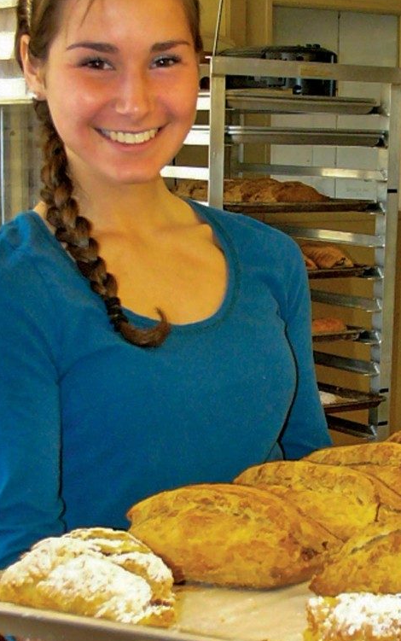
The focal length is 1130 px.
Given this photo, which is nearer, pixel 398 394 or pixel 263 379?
pixel 263 379

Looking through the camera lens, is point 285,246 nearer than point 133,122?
No

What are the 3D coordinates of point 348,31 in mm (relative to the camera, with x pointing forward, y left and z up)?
(4045, -526, 1028)

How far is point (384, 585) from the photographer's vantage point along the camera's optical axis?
0.86 metres

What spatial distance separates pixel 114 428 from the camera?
1088mm

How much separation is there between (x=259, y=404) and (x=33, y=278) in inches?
10.8

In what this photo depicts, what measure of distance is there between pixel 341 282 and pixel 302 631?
3.36 metres

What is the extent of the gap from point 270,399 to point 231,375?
7cm

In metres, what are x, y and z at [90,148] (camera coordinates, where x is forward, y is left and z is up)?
(1.12, 0.11, 0.17)

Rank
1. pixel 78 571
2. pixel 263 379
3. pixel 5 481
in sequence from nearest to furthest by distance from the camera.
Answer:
1. pixel 78 571
2. pixel 5 481
3. pixel 263 379

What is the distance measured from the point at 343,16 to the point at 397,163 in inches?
44.6

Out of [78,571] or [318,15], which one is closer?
[78,571]

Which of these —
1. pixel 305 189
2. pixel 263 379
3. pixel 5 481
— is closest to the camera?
pixel 5 481

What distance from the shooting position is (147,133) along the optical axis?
112 cm

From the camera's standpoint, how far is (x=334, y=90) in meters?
3.44

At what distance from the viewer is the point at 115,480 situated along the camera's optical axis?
1.11 meters

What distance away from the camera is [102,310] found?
110 cm

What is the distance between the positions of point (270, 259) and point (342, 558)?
47 cm

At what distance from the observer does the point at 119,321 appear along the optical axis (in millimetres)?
1096

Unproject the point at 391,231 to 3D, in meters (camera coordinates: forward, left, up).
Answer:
(3.16, -0.53, 0.25)

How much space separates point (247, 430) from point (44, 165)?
1.20 ft

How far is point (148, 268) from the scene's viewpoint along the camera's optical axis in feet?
3.99

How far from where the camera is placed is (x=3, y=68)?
3.27m
